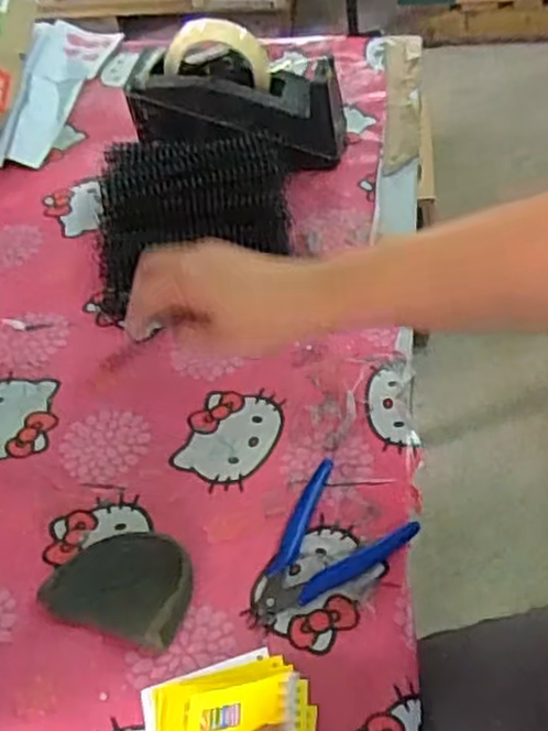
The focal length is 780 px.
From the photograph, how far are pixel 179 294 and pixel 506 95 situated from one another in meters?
1.750

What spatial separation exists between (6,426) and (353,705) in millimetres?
344

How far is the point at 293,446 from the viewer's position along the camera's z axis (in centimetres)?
58.3

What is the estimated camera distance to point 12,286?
0.725 m

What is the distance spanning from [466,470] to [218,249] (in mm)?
975

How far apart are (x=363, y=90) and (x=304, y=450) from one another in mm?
466

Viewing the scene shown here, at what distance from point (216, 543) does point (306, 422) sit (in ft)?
0.384

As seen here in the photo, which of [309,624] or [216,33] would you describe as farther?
[216,33]

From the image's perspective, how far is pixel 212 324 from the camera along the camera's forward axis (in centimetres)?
49.1

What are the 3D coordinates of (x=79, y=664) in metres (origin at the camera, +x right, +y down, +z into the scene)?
(-0.119, 0.188, 0.498)

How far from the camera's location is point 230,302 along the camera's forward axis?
48.7 centimetres

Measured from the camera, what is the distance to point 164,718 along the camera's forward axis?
456 millimetres

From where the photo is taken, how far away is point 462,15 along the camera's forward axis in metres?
2.069

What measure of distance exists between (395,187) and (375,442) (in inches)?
12.29

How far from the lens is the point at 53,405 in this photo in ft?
2.089

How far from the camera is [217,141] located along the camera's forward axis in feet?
2.428

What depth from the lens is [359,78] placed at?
0.877m

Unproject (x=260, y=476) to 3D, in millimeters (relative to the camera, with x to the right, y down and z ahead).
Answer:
(-8, 82, 570)

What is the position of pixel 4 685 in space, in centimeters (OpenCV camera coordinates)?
(-16.5, 20.0, 50.0)
